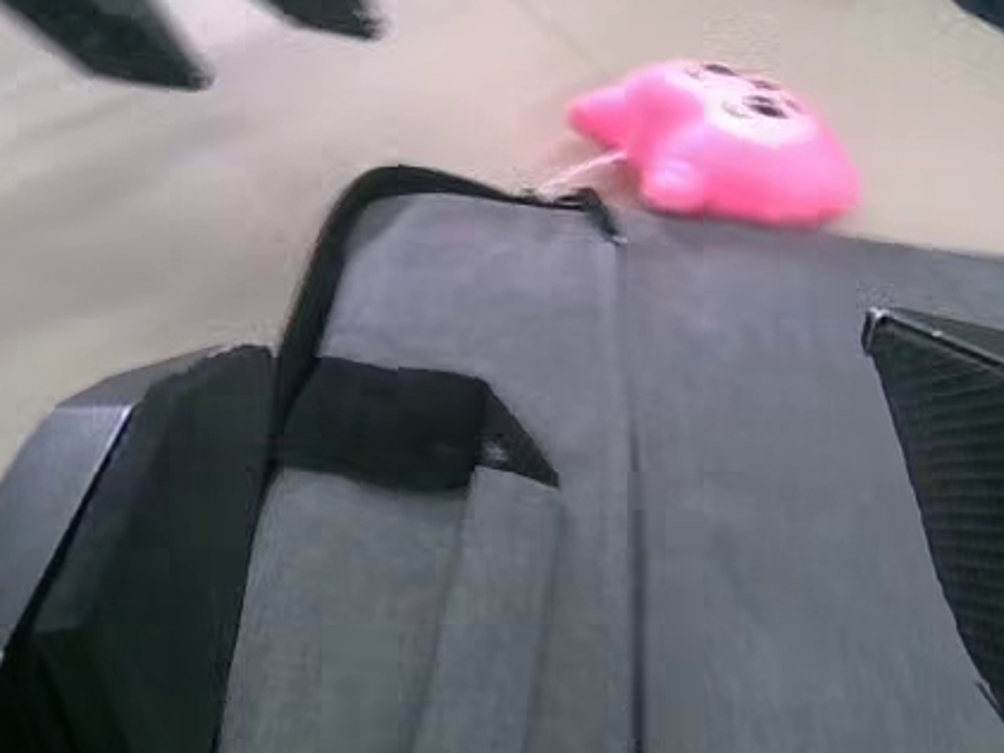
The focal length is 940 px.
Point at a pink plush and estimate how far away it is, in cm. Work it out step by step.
Pixel: (716, 139)
Endpoints: (574, 125), (842, 154)
Size in pixels = sqrt((842 - 574)**2 + (154 - 125)**2) = 270 px
True size ~ 10.5 cm
Depth = focal length * true size / size in pixels = 940 * 10.5 / 270 = 36.6 cm
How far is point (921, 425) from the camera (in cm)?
9.1
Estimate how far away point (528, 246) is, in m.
0.313
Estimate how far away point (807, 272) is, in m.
0.315
